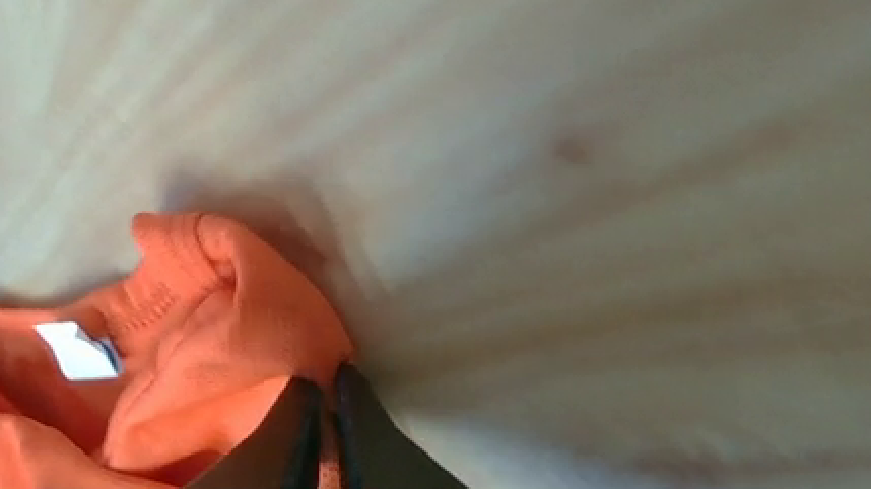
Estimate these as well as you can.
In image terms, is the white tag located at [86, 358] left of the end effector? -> Yes
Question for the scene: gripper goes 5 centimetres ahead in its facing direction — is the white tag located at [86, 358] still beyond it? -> No
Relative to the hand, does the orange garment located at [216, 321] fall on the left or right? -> Left!
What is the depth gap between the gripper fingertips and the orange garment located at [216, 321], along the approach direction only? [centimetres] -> Around 1 centimetre forward.
